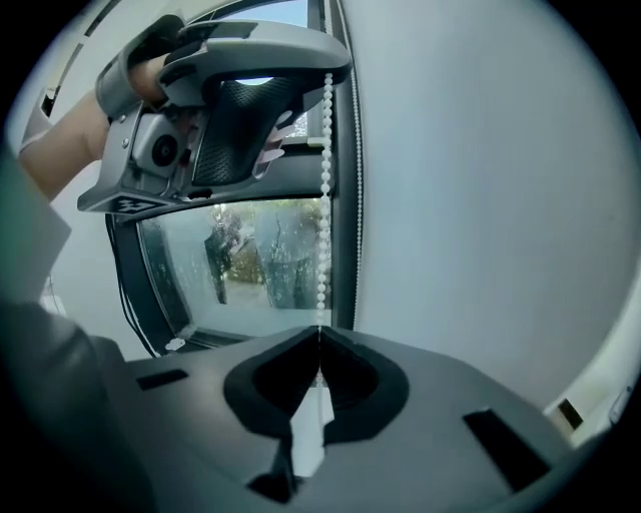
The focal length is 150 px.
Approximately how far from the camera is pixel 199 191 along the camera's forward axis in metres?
0.08

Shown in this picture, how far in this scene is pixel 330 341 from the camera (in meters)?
0.09

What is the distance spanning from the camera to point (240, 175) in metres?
0.08

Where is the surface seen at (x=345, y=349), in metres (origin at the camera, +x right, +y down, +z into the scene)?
(0.013, 0.050, 0.072)

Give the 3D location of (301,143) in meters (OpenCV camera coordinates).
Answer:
(-0.031, -0.181, 0.214)

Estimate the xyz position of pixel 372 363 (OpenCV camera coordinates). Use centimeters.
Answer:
(2.2, 4.6, 5.5)

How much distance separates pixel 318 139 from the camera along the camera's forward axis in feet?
0.69

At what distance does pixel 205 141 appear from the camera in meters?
0.06

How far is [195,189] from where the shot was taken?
76mm

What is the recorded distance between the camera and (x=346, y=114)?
6.62 inches

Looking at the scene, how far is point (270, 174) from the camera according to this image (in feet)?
0.80

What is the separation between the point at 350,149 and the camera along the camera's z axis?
18.3cm

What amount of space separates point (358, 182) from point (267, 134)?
0.502 ft

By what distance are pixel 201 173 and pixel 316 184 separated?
0.662 ft
